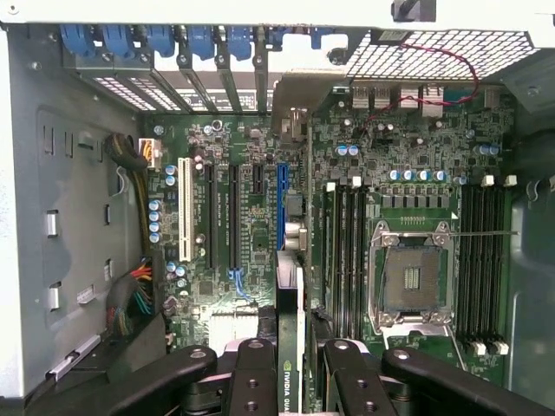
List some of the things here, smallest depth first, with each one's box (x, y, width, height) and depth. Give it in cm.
black cable bundle: [104, 133, 44, 120]; 22.9 cm
black cable bundle: [106, 275, 33, 61]; 23.2 cm
green motherboard: [145, 95, 369, 289]; 29.9 cm

